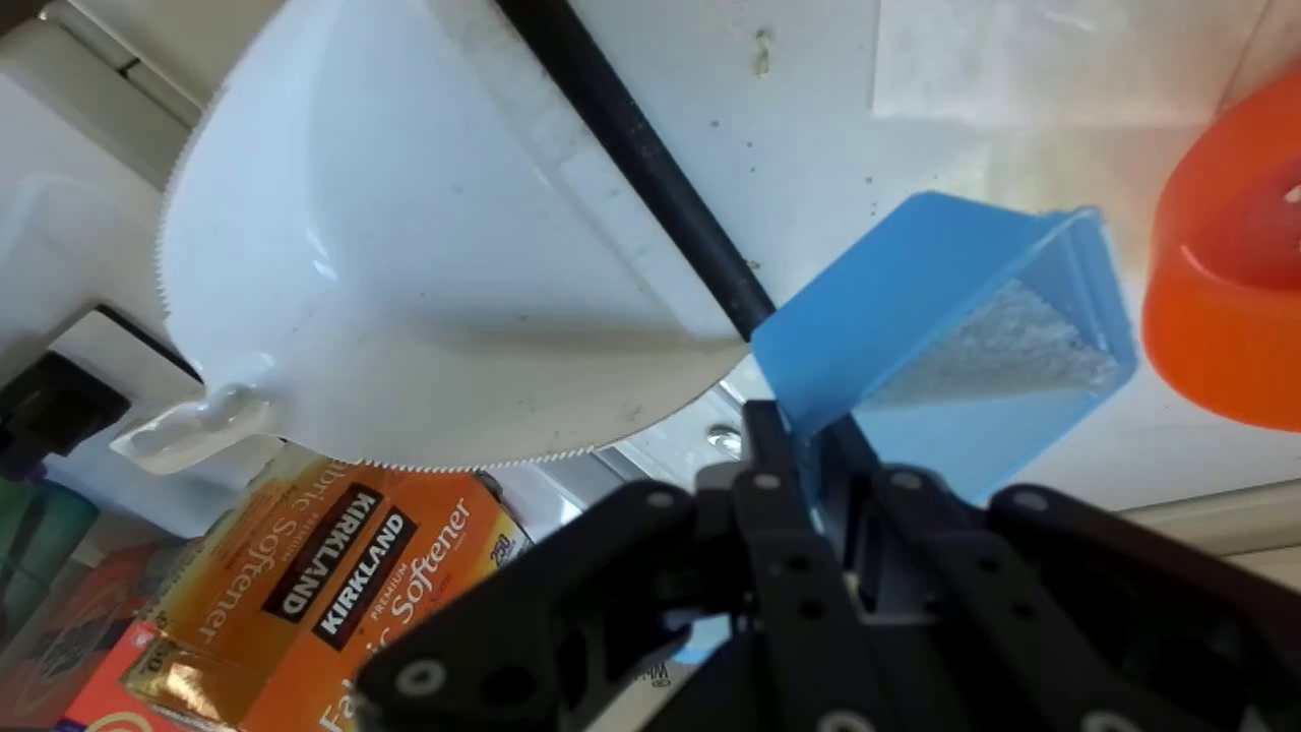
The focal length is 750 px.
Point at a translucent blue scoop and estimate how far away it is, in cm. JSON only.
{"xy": [863, 294], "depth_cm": 16.5}
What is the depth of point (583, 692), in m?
0.101
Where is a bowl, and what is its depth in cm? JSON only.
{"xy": [1229, 346], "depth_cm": 24.6}
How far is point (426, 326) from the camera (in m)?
0.368
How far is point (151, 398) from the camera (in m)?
0.523
